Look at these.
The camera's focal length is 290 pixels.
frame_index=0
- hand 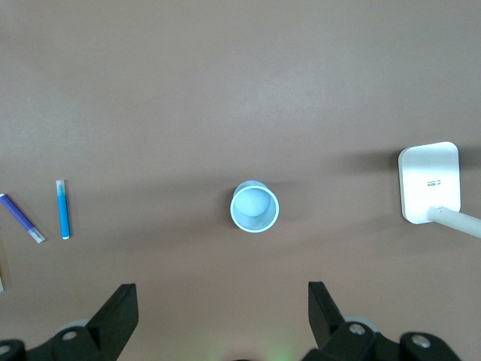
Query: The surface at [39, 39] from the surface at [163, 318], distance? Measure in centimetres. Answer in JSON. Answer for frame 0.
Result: {"estimate_cm": 65.6}
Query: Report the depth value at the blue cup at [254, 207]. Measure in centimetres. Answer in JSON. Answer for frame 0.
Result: {"estimate_cm": 62.0}
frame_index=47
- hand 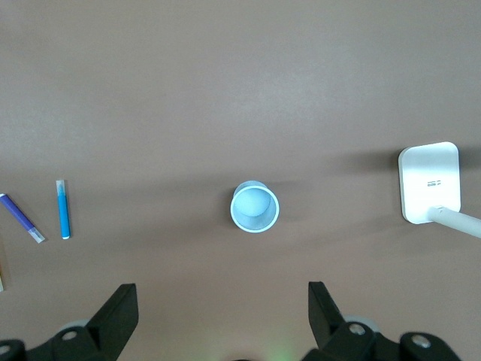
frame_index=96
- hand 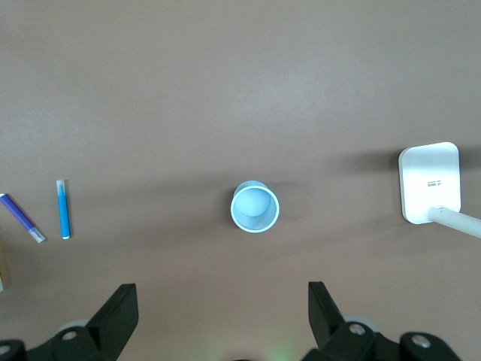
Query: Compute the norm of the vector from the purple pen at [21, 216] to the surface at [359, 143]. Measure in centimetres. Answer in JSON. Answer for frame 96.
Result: {"estimate_cm": 74.7}
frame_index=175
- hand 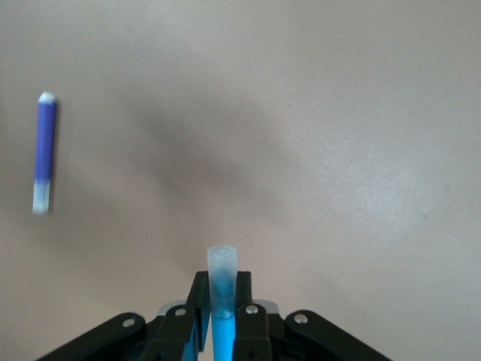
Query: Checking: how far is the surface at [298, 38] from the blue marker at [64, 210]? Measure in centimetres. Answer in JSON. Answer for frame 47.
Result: {"estimate_cm": 60.9}
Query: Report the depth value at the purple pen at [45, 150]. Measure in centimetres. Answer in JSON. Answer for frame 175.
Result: {"estimate_cm": 32.1}
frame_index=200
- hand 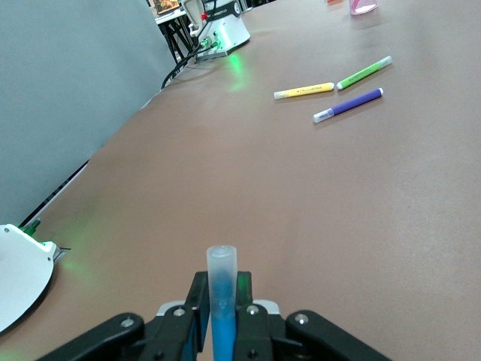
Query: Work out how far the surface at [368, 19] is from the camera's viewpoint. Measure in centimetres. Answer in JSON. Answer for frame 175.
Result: {"estimate_cm": 27.0}
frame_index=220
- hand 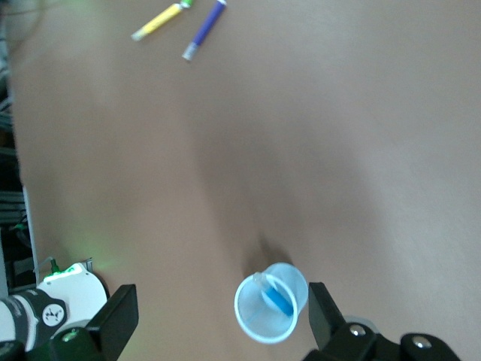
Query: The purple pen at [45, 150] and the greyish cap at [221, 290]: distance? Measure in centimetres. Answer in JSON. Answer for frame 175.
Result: {"estimate_cm": 29.0}
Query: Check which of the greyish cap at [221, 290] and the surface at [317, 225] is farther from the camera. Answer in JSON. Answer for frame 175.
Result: {"estimate": "surface at [317, 225]"}
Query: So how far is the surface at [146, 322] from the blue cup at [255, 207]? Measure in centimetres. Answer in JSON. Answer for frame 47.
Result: {"estimate_cm": 38.2}
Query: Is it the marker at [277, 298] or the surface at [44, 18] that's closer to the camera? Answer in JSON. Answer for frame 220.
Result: {"estimate": "marker at [277, 298]"}
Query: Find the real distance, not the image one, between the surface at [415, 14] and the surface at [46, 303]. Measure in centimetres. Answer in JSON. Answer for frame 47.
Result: {"estimate_cm": 101.5}
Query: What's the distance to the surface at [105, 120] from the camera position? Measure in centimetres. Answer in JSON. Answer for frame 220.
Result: {"estimate_cm": 68.7}
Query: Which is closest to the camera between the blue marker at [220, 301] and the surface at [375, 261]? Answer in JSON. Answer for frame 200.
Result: {"estimate": "blue marker at [220, 301]"}
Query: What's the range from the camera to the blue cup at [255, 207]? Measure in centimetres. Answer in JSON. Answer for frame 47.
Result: {"estimate_cm": 62.0}
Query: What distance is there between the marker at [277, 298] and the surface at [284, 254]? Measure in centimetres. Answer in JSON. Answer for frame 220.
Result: {"estimate_cm": 7.2}
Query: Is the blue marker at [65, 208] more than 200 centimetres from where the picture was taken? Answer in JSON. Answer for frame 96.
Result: {"estimate": false}
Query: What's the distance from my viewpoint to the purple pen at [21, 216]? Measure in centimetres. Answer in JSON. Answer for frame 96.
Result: {"estimate_cm": 63.2}
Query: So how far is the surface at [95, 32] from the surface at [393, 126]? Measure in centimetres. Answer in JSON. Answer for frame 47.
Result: {"estimate_cm": 63.5}
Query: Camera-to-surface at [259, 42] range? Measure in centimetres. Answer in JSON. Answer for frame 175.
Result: {"estimate_cm": 28.4}
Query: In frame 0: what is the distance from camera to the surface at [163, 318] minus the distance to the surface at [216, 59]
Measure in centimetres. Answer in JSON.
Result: {"estimate_cm": 9.7}
